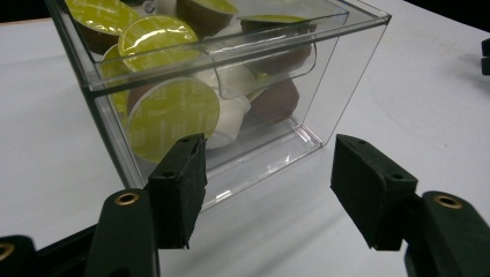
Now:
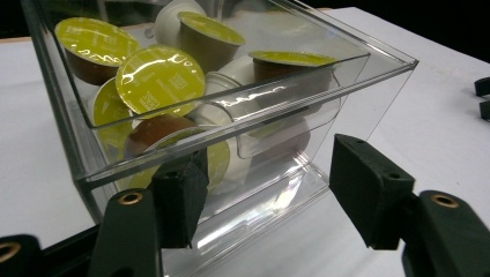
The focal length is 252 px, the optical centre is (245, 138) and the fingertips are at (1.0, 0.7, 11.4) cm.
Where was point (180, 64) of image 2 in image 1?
[176, 29]
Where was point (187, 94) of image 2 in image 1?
[183, 57]
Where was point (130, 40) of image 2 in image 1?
[131, 13]
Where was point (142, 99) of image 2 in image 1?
[143, 63]
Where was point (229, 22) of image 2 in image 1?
out of view
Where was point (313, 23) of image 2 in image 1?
out of view
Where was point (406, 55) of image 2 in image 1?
[379, 11]
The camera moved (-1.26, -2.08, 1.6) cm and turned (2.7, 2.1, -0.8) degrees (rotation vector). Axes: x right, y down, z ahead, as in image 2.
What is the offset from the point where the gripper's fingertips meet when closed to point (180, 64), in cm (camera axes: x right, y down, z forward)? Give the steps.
In image 1: (176, 29)
Lens distortion: small
With the camera's turn undone = (176, 29) rotated by (-2.7, -2.1, 0.8) degrees = (169, 41)
Disparity in y = 41 − 64 = -23 px
Pixels from centre = 41 − 138 = -97 px
Depth = (focal length × move down − pixels from centre × move ahead) ÷ disparity = (252 × (-2.08) − (-97) × 1.6) ÷ (-23) = (-524.16 − (-155.2)) ÷ (-23) = -368.96 ÷ (-23) = 16.0 cm
Right of the camera = (x − centre x) × depth ÷ focal length = (180 − 245) × 16.0 ÷ 252 = -4.1 cm
Down from the camera = (y − centre y) × depth ÷ focal length = (64 − 138) × 16.0 ÷ 252 = -4.7 cm
From the fingertips = (right, down, depth) − fingertips = (-4.1, -4.7, 16.0) − (1.0, 0.7, 11.4) = (-5.1, -5.4, 4.6) cm
Between the fingers? no
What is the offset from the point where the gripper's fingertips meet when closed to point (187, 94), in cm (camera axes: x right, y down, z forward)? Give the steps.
In image 1: (183, 57)
Lens distortion: small
With the camera's turn undone = (183, 57) rotated by (-2.7, -2.1, 0.8) degrees = (175, 68)
Disparity in y = 68 − 94 = -26 px
Pixels from centre = 68 − 138 = -70 px
Depth = (focal length × move down − pixels from centre × move ahead) ÷ disparity = (252 × (-2.08) − (-70) × 1.6) ÷ (-26) = (-524.16 − (-112)) ÷ (-26) = -412.16 ÷ (-26) = 15.9 cm
Right of the camera = (x − centre x) × depth ÷ focal length = (187 − 245) × 15.9 ÷ 252 = -3.7 cm
Down from the camera = (y − centre y) × depth ÷ focal length = (94 − 138) × 15.9 ÷ 252 = -2.8 cm
From the fingertips = (right, down, depth) − fingertips = (-3.7, -2.8, 15.9) − (1.0, 0.7, 11.4) = (-4.7, -3.5, 4.5) cm
Between the fingers? no
